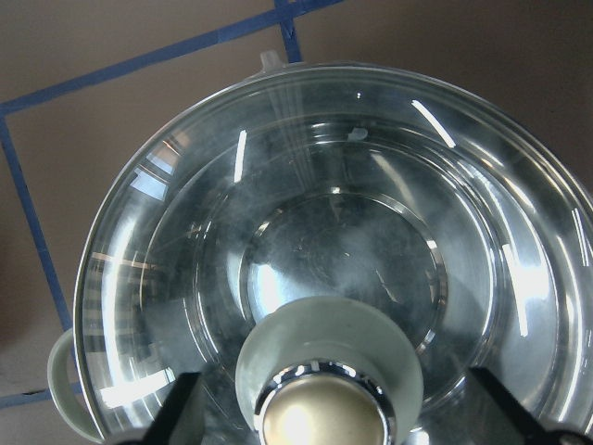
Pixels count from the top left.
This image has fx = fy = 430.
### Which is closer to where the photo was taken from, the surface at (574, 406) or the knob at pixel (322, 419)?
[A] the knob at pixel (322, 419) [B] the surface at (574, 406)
[A] the knob at pixel (322, 419)

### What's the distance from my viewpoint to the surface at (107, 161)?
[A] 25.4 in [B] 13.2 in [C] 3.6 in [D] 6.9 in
[B] 13.2 in

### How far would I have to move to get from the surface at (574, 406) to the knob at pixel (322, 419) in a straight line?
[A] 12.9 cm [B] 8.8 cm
[A] 12.9 cm

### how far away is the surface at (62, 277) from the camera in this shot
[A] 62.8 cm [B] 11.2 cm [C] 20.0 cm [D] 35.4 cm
[D] 35.4 cm

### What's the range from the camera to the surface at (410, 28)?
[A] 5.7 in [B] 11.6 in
[B] 11.6 in

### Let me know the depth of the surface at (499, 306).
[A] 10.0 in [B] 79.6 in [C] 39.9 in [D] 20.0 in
[A] 10.0 in

